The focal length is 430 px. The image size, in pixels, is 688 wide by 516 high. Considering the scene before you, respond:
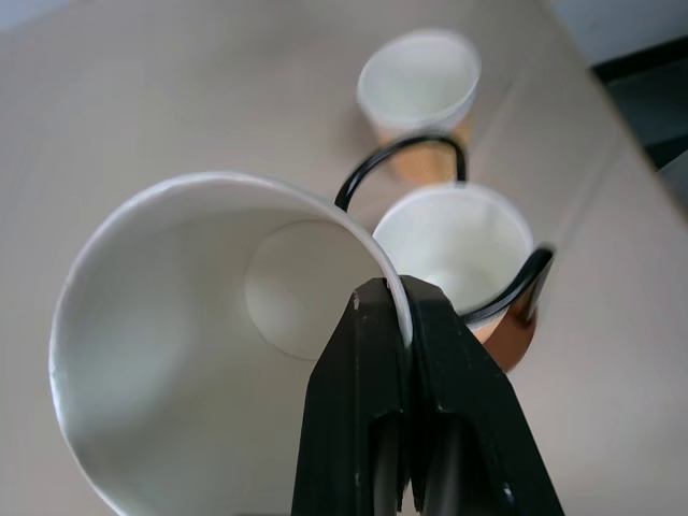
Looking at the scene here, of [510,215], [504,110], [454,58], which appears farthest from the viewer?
[504,110]

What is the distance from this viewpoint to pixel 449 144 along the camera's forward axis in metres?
0.214

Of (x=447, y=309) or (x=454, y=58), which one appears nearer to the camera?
(x=447, y=309)

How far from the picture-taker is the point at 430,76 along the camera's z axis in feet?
0.875

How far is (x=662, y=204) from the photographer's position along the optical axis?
0.265 meters

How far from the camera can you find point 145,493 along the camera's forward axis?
8.5 cm

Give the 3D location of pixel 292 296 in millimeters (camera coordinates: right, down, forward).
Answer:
(-19, 13, 154)

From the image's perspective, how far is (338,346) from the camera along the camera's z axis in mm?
68

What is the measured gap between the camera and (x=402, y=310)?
0.072m

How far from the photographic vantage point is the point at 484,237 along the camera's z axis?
0.222 m

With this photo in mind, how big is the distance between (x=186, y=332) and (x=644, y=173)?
298 mm

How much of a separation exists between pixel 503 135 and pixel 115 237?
0.969 ft

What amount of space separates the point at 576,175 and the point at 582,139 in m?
0.030

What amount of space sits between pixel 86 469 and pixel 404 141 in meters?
0.169

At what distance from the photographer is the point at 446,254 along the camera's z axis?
24.4cm

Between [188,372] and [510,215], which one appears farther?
[510,215]

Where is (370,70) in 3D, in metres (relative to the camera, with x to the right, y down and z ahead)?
(0.016, -0.120, 0.266)

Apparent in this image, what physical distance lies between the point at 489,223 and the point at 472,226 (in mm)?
10

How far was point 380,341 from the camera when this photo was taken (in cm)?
6.7

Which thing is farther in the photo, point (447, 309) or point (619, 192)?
point (619, 192)

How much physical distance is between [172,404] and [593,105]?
1.094 ft

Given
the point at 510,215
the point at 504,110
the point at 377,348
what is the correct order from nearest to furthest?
the point at 377,348
the point at 510,215
the point at 504,110

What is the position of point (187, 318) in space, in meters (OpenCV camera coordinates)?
(-0.050, 0.019, 0.133)
